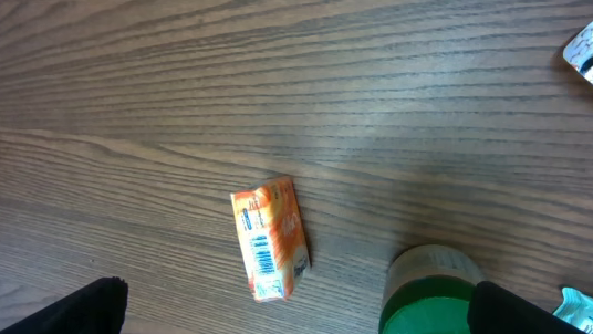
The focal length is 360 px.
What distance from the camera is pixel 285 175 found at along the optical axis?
0.27 metres

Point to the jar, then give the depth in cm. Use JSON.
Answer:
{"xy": [434, 312], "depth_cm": 16.5}

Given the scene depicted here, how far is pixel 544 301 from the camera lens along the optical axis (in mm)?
229

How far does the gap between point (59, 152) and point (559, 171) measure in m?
0.41

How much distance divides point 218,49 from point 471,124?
193 millimetres

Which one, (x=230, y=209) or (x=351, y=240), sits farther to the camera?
(x=230, y=209)

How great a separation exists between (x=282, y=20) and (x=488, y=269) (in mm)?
225

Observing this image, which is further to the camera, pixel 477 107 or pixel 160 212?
pixel 160 212

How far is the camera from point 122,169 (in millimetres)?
320

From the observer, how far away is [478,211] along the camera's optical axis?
0.24m

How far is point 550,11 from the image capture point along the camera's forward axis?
0.21m

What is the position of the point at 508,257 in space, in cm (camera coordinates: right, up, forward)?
(13.9, -5.9, 23.3)

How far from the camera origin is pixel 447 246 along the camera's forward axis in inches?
9.59

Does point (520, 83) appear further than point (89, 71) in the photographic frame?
No

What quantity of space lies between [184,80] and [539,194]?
26.9 cm

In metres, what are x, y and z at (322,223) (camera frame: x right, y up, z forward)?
(0.019, -0.043, 0.268)

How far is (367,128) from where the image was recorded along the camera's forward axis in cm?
25.2

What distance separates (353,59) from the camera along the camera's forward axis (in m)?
0.25
